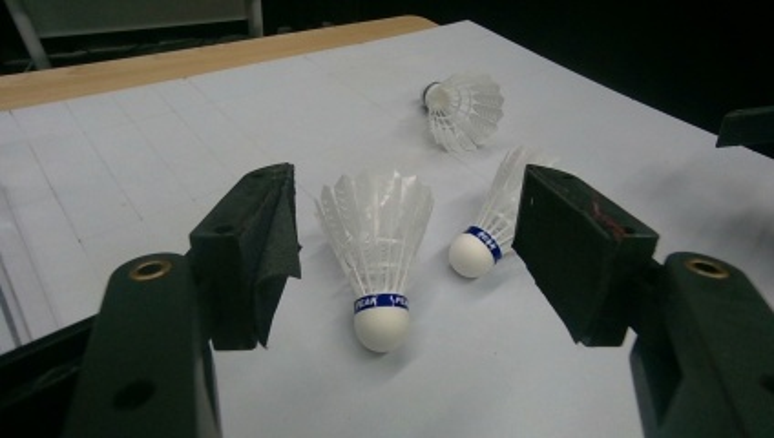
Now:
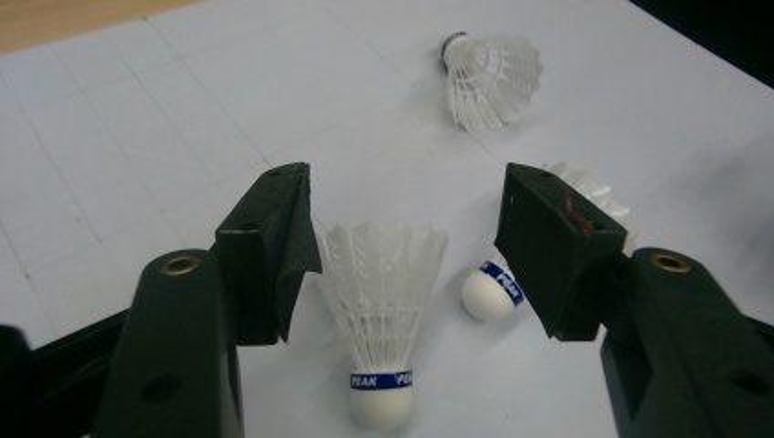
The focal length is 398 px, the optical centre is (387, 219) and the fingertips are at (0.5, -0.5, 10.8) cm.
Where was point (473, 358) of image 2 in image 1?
[464, 309]
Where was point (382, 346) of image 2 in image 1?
[381, 276]
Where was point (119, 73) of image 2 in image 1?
[162, 111]
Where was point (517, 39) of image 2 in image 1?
[481, 77]
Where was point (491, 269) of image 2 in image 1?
[473, 229]
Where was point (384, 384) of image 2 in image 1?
[383, 302]
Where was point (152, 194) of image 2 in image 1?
[186, 188]
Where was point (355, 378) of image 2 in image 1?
[358, 303]
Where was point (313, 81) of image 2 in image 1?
[318, 118]
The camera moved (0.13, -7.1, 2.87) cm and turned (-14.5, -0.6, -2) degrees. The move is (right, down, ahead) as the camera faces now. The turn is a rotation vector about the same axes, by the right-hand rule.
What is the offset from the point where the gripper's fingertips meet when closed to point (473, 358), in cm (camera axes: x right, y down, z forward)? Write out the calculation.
Match in image 1: (464, 309)
Lens distortion: small
Corrected for the turn = (464, 309) rotated by (14.5, 0.6, 2) degrees = (465, 210)
Shift in y = 210 − 358 = -148 px
Pixels from centre = 210 − 219 = -9 px
Depth = (focal length × move down − pixels from centre × move ahead) ÷ shift = (398 × (-7.1) − (-9) × 2.87) ÷ (-148) = (-2825.8 − (-25.83)) ÷ (-148) = -2799.97 ÷ (-148) = 18.9 cm
Right of the camera = (x − centre x) × depth ÷ focal length = (473 − 387) × 18.9 ÷ 398 = 4.1 cm
Down from the camera = (y − centre y) × depth ÷ focal length = (358 − 219) × 18.9 ÷ 398 = 6.6 cm
From the fingertips = (right, down, depth) − fingertips = (4.1, 6.6, 18.9) − (0.5, -0.5, 10.8) = (3.6, 7.1, 8.1) cm
If I closed now, would that point be between the fingertips? no
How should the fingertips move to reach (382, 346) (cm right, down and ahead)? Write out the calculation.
Match in image 1: (381, 276)
Lens distortion: small
Corrected for the turn = (381, 276) rotated by (14.5, 0.6, 2) degrees = (385, 175)
Shift in y = 175 − 346 = -171 px
Pixels from centre = 175 − 219 = -44 px
Depth = (focal length × move down − pixels from centre × move ahead) ÷ shift = (398 × (-7.1) − (-44) × 2.87) ÷ (-171) = (-2825.8 − (-126.28)) ÷ (-171) = -2699.52 ÷ (-171) = 15.8 cm
Right of the camera = (x − centre x) × depth ÷ focal length = (382 − 387) × 15.8 ÷ 398 = -0.2 cm
Down from the camera = (y − centre y) × depth ÷ focal length = (346 − 219) × 15.8 ÷ 398 = 5.0 cm
From the fingertips = (right, down, depth) − fingertips = (-0.2, 5.0, 15.8) − (0.5, -0.5, 10.8) = (-0.7, 5.5, 5.0) cm
If I closed now, would that point be between the fingertips? no
